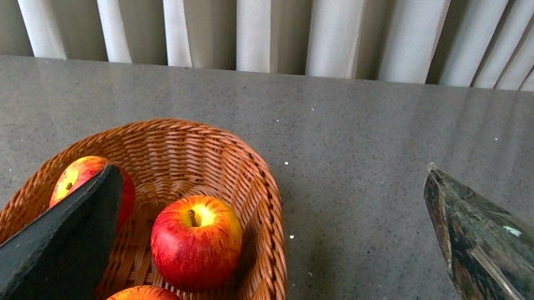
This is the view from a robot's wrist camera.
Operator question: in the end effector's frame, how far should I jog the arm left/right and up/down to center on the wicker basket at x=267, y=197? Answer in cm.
Go 1.9 centimeters to the right and 16.9 centimeters down.

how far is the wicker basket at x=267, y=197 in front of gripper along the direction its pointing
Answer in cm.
Still 16.2 centimeters.

